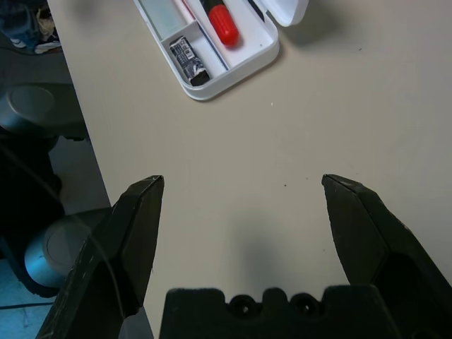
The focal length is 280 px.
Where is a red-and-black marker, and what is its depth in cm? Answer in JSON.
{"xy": [219, 14], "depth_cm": 22.9}
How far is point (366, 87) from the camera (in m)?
0.200
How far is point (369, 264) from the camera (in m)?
0.085
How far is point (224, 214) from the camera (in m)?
0.199
